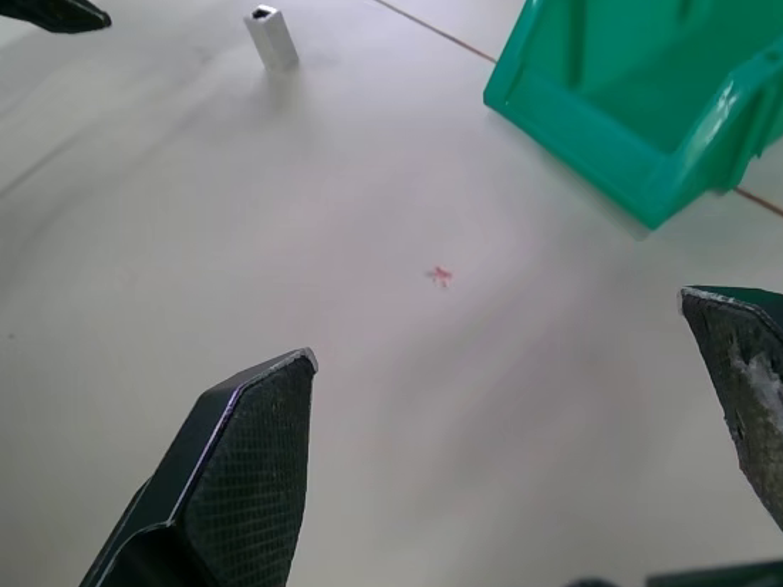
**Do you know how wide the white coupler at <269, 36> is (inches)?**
0.9 inches

